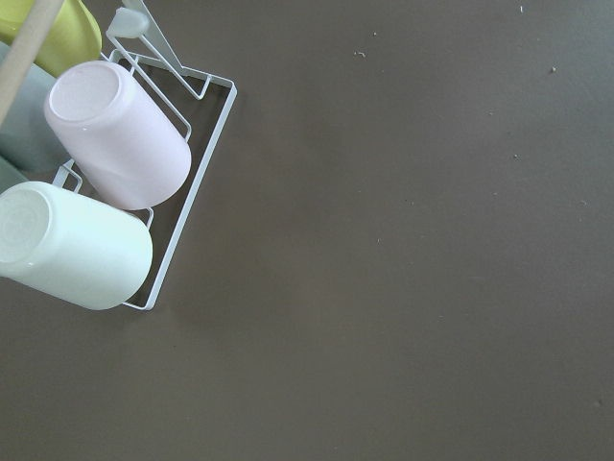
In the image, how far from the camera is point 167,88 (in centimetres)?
44.0

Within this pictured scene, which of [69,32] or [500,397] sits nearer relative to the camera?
[69,32]

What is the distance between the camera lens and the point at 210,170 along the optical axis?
1.382 ft

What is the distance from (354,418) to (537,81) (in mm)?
351

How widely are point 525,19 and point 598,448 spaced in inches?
15.35

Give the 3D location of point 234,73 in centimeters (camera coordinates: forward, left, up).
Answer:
(44.1, 7.2, 15.8)

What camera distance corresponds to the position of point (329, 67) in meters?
0.436

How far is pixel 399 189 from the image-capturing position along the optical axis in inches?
16.03

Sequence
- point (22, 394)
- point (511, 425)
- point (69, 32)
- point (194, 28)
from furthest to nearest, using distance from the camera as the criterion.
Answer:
point (194, 28) → point (22, 394) → point (511, 425) → point (69, 32)

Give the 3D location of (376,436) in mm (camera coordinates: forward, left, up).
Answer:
(365, -57, -166)

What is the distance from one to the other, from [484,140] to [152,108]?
29.2cm

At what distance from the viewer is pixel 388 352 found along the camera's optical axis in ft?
1.241

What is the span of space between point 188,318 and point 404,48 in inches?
12.87

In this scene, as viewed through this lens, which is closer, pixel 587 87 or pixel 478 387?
pixel 478 387

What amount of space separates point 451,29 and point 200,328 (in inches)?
14.64

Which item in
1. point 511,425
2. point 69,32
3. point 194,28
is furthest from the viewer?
point 194,28

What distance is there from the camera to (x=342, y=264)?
396 millimetres

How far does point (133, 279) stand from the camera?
0.309 metres

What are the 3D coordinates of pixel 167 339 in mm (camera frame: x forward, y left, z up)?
(391, 123, -93)

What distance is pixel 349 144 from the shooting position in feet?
1.374

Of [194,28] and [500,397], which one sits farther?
[194,28]

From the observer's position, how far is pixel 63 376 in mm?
389

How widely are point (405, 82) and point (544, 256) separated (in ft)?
0.670
